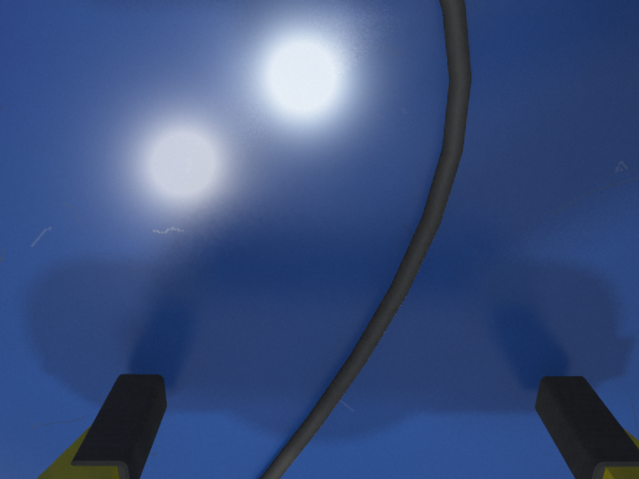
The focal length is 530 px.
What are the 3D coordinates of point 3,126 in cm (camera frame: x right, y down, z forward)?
(-6.2, -2.2, 10.4)

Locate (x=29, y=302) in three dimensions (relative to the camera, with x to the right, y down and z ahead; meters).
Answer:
(-0.065, 0.014, 0.119)

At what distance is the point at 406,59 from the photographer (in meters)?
0.100

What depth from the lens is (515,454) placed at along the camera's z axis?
137 millimetres

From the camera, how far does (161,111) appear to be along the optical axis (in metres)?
0.103

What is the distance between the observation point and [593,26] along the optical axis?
9.8 centimetres

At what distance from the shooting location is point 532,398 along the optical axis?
0.130 metres

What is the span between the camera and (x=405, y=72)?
0.331 feet

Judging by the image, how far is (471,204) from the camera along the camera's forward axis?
0.111m

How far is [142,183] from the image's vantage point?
10.8 centimetres

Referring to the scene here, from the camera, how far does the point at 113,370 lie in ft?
0.412

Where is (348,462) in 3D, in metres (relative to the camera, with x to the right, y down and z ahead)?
(0.007, 0.058, 0.137)
